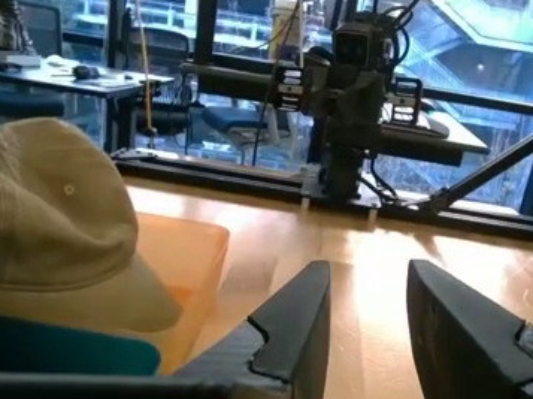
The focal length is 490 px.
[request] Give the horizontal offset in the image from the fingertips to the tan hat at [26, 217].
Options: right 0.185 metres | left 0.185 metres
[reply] left 0.185 metres
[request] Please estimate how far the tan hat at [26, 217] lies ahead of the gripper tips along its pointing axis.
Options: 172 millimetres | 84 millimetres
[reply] 172 millimetres
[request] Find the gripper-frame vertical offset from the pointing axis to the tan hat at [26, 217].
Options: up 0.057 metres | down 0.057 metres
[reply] down 0.057 metres
